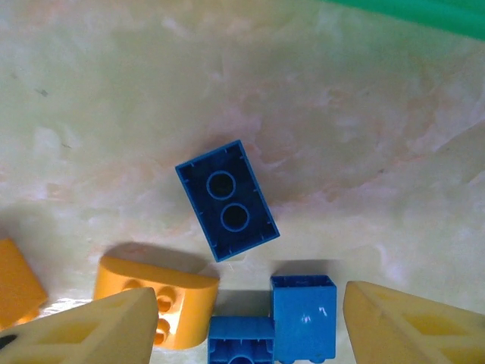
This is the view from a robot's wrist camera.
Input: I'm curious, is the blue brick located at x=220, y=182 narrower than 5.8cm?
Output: Yes
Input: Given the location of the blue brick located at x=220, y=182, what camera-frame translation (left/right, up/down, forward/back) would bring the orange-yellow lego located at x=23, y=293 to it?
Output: Right by 9.8cm; up by 5.5cm; back by 0.6cm
